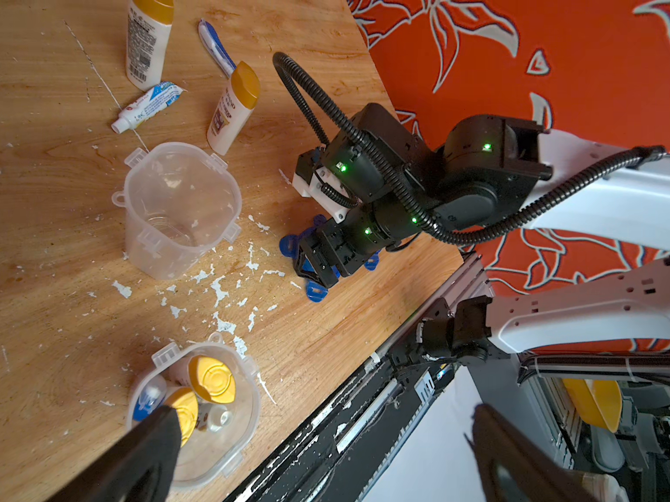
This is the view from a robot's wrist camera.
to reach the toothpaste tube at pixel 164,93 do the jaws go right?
No.
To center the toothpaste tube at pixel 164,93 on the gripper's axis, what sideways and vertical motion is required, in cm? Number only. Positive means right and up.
-20, 9
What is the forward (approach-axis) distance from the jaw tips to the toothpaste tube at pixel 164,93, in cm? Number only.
34
